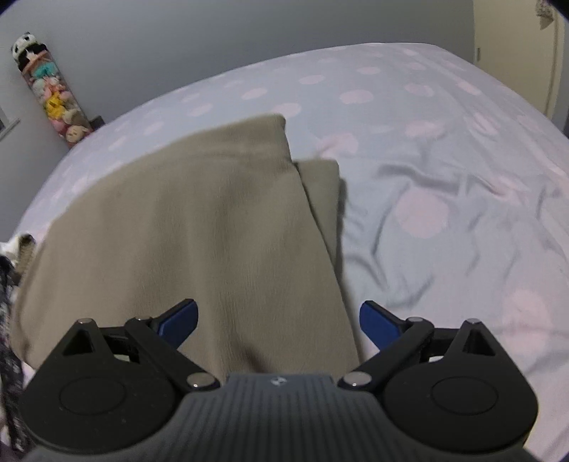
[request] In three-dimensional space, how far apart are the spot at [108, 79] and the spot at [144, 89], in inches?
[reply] 10.6 inches
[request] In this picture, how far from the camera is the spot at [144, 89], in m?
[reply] 1.296 metres
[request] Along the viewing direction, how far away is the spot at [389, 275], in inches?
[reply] 9.8 inches
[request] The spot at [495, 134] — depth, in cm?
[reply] 33.0 centimetres
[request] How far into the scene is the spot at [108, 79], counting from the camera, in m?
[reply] 1.171 metres
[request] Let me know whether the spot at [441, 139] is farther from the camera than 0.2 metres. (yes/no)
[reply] Yes
